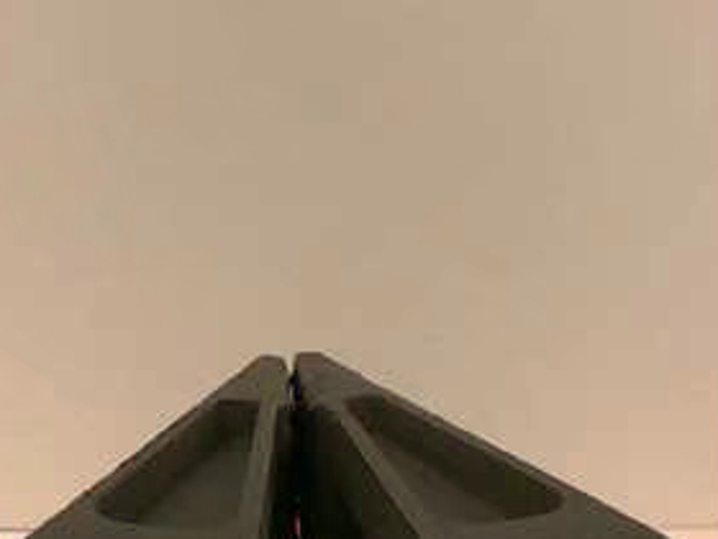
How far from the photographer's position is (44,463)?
2.006ft

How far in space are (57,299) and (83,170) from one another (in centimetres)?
7.5

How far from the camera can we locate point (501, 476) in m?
0.10

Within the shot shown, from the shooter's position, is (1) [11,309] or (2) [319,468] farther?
(1) [11,309]

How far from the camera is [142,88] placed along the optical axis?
0.52 metres

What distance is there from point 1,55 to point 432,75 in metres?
0.21

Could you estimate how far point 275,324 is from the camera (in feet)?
1.91

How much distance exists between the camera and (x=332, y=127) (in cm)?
53.7

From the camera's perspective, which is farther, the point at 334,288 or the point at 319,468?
the point at 334,288

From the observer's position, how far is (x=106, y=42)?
511 mm

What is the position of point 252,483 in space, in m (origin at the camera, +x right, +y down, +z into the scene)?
(-0.010, 0.019, 0.099)

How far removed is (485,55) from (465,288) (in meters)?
0.12

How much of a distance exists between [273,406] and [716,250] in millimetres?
502

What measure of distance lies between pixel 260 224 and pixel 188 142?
0.06 m

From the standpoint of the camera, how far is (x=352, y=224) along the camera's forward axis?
561 mm

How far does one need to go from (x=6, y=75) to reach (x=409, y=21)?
0.20 meters

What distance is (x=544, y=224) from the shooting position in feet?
1.86

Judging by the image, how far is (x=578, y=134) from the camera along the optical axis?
54.9 cm

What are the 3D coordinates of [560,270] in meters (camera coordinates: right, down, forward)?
(0.101, 0.000, 0.580)

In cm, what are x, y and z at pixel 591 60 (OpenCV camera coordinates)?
(11.0, -10.1, 53.5)
